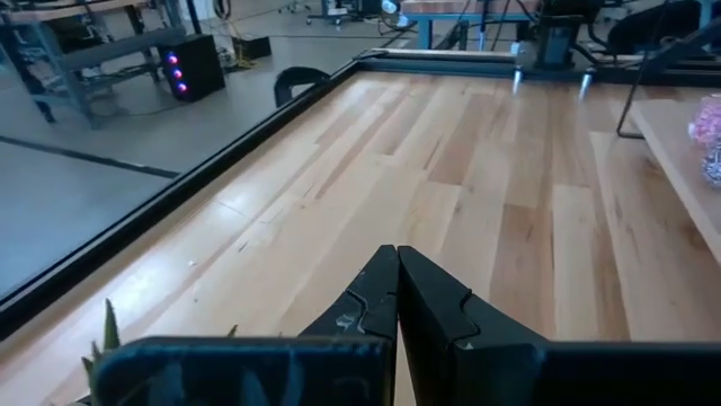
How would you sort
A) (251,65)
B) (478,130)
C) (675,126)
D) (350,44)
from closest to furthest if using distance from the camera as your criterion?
(675,126), (478,130), (251,65), (350,44)

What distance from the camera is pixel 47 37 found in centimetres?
300.8

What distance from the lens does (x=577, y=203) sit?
1.147ft

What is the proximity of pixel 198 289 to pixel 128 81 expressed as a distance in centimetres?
501.3

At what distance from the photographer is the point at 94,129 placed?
10.346 ft

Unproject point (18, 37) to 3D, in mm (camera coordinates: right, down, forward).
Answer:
(-3106, -1519, 3267)

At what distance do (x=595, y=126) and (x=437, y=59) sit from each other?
0.370m

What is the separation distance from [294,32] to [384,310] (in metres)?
5.850

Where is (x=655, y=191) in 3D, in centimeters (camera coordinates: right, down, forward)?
(28.7, -1.5, 35.5)

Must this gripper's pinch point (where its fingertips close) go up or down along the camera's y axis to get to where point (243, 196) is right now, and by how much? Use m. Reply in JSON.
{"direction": "up", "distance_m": 0.030}

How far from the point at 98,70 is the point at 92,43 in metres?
0.553

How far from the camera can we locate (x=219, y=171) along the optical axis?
1.440 ft

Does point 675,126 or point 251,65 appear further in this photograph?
point 251,65

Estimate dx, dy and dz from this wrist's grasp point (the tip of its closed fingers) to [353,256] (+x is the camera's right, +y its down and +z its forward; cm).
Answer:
(-1.9, 2.4, 20.3)

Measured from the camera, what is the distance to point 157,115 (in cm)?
331.1

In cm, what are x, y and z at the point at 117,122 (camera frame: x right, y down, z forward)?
(-220.3, -75.4, 324.2)

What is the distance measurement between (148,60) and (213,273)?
14.985 feet

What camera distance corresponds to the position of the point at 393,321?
0.065 meters

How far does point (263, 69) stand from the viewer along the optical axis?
14.160ft

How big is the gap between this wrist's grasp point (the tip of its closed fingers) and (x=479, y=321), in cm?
4.7

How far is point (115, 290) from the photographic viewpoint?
0.300m

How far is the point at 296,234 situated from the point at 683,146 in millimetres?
367

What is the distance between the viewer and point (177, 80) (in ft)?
11.526

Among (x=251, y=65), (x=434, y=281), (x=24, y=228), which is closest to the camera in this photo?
(x=434, y=281)

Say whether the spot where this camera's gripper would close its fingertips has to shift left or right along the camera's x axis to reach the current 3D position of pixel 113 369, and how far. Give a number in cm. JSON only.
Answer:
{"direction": "left", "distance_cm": 3.5}

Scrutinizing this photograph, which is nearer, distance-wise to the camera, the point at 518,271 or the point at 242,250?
the point at 518,271

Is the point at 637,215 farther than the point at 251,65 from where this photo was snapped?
No
